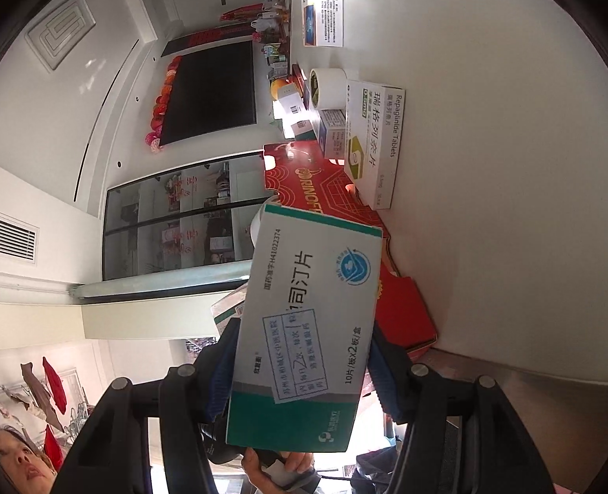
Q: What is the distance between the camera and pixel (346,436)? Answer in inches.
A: 3.5 inches
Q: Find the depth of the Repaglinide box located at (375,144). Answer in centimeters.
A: 14.4 centimeters
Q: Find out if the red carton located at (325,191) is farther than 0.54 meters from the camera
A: No
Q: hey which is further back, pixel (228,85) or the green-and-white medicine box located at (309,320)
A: Pixel (228,85)
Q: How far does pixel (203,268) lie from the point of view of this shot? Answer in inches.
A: 53.8 inches
